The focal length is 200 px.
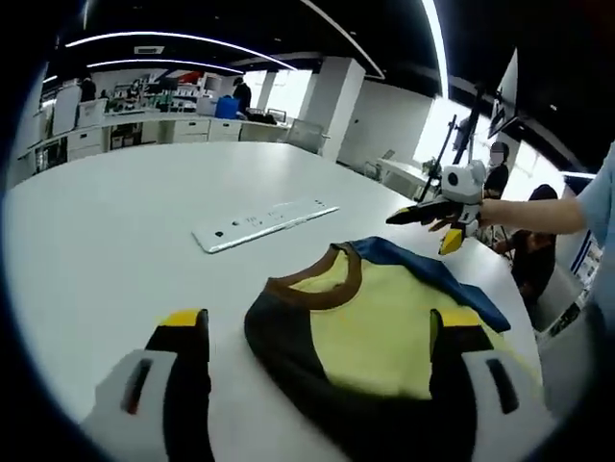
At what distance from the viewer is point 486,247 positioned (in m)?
0.57

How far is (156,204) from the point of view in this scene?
9.64 inches

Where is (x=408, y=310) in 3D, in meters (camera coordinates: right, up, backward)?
(0.110, -0.102, -0.209)

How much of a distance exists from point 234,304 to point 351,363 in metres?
0.11

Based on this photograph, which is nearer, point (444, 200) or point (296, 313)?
point (296, 313)

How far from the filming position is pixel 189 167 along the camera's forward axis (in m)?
0.41

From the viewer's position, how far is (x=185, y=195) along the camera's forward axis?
0.29m

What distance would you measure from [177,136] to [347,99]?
3639mm

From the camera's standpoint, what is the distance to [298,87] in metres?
4.67

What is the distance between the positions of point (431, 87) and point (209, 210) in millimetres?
5210

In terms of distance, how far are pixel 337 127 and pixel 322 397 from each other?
15.156 feet

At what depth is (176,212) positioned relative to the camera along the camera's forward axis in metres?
0.25

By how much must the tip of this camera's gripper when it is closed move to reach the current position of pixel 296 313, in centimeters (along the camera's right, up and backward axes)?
(-1.6, -2.9, -4.6)

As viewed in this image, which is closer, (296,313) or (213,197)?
(296,313)

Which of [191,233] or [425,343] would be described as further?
[191,233]

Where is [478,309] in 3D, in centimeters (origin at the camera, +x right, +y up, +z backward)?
(23.1, -12.1, -20.2)

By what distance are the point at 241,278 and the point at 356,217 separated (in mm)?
287

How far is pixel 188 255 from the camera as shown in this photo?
191 millimetres

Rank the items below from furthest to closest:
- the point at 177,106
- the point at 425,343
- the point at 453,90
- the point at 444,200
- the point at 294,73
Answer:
the point at 294,73, the point at 177,106, the point at 453,90, the point at 444,200, the point at 425,343

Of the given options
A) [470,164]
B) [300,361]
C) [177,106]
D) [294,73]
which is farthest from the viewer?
[294,73]

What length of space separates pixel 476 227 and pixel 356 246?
199mm

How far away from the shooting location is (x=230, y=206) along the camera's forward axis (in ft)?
1.01

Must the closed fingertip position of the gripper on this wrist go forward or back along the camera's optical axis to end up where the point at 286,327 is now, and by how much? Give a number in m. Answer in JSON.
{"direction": "forward", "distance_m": 0.028}

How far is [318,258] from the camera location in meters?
0.26

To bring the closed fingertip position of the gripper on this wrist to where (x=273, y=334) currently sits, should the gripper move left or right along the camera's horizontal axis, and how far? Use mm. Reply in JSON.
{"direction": "left", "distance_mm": 32}

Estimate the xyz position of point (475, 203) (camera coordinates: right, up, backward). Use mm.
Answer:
(277, 37, -273)

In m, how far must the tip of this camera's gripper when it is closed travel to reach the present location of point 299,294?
0.07
